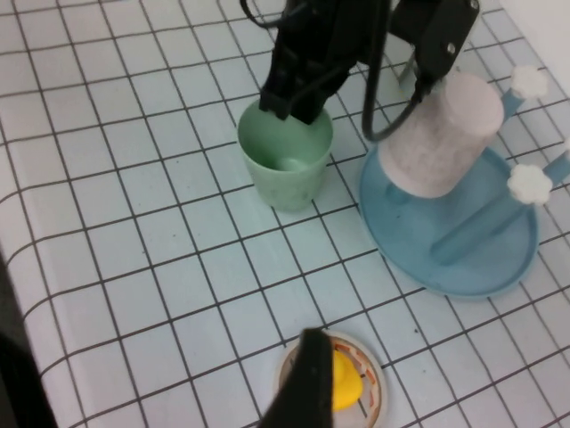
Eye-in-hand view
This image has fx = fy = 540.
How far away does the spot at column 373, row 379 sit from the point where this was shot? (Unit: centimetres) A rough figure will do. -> 43 cm
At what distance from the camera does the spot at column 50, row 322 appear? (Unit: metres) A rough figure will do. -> 0.41 m
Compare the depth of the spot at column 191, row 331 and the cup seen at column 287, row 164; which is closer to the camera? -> the spot at column 191, row 331
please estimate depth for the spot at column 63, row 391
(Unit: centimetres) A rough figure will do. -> 39 cm
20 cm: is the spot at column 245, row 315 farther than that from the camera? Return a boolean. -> true
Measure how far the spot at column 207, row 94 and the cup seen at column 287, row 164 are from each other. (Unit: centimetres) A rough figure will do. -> 11 cm
